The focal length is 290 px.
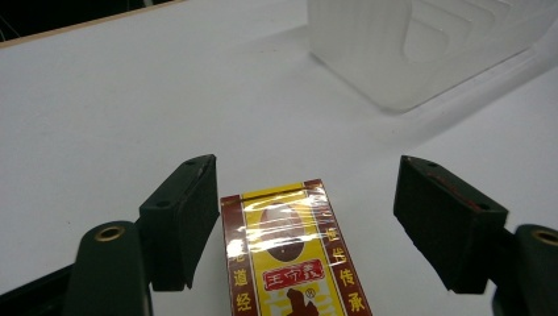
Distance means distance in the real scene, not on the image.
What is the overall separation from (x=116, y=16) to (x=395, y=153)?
14.76 inches

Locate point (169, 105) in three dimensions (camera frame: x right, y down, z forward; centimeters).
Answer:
(-9.6, -4.6, 25.0)

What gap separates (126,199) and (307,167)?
124 millimetres

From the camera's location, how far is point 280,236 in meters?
0.146

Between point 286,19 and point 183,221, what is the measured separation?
0.336 metres

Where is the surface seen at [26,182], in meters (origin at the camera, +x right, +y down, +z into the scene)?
(-0.178, 0.017, 0.200)

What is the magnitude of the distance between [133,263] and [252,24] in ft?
1.112

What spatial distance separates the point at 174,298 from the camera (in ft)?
0.499

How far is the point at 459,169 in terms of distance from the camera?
20.1cm

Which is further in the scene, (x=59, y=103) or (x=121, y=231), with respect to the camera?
(x=59, y=103)

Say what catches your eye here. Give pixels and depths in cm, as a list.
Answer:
- yellow-and-red packet [290, 260]: 13.7 cm

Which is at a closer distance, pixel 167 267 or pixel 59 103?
pixel 167 267

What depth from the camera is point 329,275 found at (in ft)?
0.429

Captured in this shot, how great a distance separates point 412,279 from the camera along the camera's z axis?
0.154 metres

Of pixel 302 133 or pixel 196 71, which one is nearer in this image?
pixel 302 133

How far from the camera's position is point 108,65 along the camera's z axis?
0.292 metres

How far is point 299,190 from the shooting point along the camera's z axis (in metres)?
0.165

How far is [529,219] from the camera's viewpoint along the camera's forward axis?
6.91 inches
